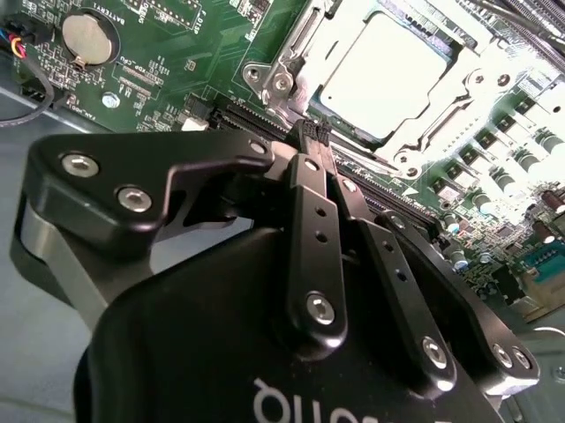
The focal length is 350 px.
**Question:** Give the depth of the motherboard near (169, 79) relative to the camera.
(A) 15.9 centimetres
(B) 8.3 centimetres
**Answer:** (A)

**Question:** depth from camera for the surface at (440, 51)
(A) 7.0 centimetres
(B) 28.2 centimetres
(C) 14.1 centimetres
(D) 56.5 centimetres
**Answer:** (C)

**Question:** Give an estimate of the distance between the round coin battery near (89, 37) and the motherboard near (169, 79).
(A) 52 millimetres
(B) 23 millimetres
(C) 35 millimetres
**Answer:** (C)

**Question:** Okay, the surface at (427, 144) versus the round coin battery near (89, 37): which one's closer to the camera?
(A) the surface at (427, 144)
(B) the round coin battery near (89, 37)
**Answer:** (B)

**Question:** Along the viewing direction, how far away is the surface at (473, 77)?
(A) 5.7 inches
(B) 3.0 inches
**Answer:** (A)

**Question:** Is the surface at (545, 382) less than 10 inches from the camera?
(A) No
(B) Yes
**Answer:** (B)

